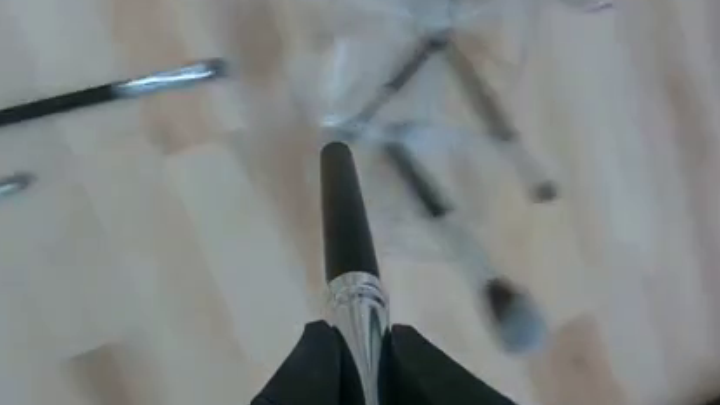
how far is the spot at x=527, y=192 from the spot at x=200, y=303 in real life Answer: 202 millimetres
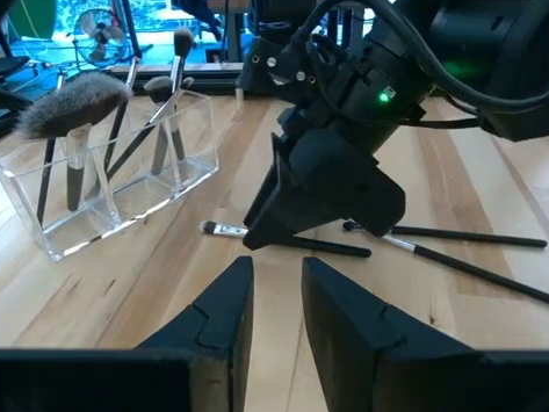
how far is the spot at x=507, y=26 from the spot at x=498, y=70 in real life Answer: 18 millimetres
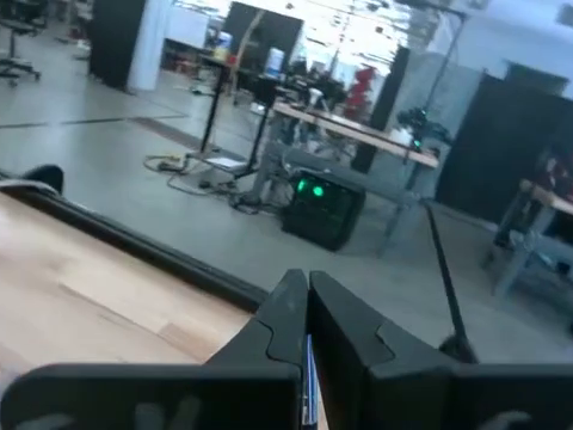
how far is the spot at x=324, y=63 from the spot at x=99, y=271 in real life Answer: 3519 millimetres
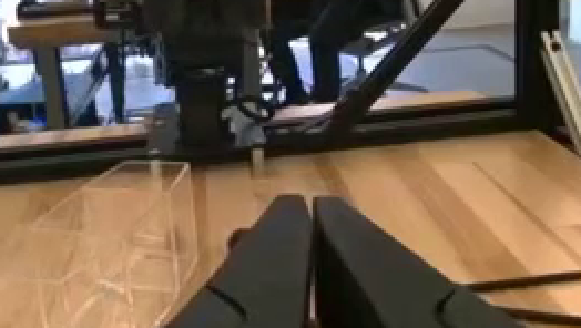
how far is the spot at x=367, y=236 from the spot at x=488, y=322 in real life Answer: 24 millimetres
